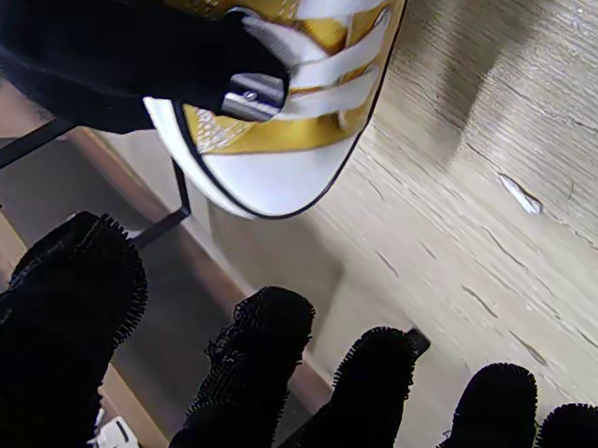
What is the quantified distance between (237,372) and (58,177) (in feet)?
2.033

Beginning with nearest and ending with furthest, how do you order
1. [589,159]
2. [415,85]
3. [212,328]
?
[589,159]
[415,85]
[212,328]

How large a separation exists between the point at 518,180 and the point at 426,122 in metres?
0.042

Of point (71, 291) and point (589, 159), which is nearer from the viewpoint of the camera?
point (71, 291)

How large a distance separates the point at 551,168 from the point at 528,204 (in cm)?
1.8

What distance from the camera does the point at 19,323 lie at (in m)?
0.066

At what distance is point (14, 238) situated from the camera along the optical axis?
31.9 cm

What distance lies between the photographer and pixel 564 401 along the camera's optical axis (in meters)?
0.235

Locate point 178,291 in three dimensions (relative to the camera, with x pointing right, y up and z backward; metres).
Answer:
(-0.138, -0.078, -0.571)

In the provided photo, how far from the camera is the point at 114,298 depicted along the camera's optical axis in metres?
0.078

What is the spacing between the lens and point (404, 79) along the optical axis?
0.202 meters

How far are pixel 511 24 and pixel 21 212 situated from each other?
0.613 metres

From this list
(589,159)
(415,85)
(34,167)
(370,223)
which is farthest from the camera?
(34,167)

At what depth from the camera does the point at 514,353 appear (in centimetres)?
24.4

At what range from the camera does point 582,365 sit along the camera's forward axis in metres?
0.213

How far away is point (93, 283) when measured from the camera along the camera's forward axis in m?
0.076

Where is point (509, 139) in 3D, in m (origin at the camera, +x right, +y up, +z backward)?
(0.071, 0.028, -0.180)

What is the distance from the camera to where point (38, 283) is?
0.237ft

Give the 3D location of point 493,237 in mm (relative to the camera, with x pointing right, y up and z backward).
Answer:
(79, -6, -212)

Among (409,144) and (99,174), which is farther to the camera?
(99,174)

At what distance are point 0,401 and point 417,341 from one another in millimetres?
283

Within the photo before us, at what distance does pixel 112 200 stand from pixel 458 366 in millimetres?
496
